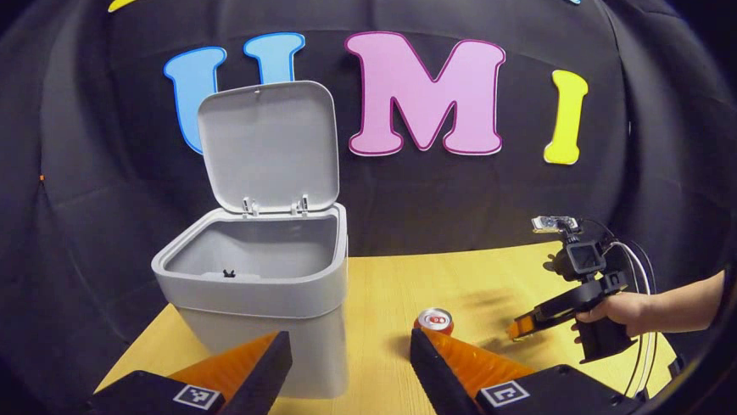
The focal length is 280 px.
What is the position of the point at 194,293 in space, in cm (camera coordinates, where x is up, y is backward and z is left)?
(-8.6, -19.2, 15.1)

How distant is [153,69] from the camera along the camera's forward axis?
1.312 feet

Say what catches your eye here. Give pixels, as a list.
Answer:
- bin (258, 277)

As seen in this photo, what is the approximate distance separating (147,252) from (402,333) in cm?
80.1

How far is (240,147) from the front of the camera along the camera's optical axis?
13.22 inches

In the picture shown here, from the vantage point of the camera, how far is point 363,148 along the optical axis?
58.1 centimetres

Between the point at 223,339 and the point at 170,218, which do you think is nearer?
the point at 223,339

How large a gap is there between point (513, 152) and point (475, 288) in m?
0.397

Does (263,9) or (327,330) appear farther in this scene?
(263,9)

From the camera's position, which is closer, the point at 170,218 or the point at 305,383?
the point at 305,383

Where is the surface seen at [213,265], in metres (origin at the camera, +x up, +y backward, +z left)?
(-0.095, -0.335, 0.221)

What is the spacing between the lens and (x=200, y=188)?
0.581 meters

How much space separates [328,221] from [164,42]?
60.6cm

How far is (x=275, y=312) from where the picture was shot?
0.675ft

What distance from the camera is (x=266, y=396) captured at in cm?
8.6

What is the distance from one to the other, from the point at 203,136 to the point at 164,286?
0.238 m

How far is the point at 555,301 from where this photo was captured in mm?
292

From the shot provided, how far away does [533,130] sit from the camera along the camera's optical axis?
57.4 centimetres
